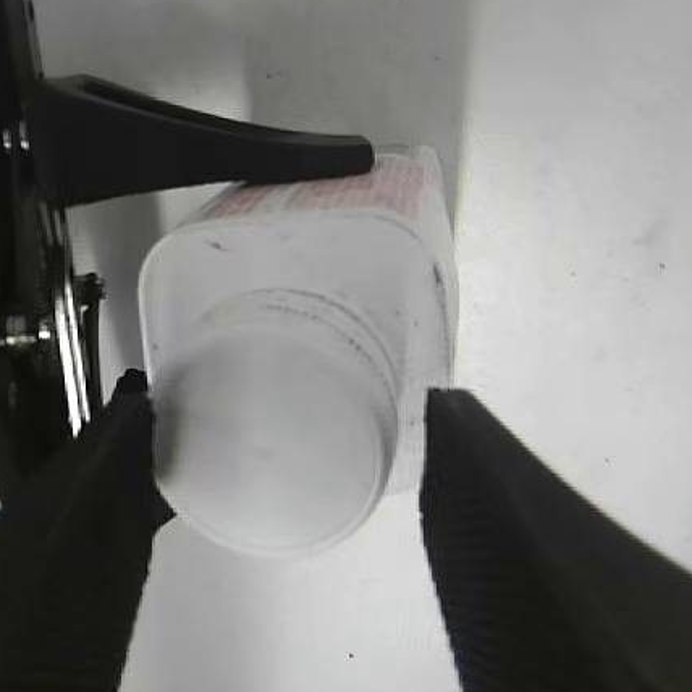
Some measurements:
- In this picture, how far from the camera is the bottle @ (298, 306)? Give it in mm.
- 121 mm.
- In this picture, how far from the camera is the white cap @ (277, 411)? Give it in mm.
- 110 mm.
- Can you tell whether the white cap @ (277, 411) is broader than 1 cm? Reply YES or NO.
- YES.
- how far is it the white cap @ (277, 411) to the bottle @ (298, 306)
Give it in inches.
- 0.7 in.
